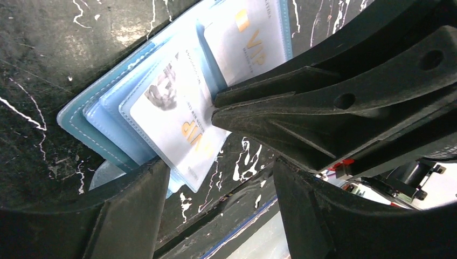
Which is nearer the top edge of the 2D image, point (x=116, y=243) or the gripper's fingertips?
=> The gripper's fingertips
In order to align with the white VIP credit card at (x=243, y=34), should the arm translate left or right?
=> Right
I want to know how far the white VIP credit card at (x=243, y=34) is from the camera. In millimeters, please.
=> Around 144 mm
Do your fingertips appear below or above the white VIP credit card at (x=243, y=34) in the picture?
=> Below
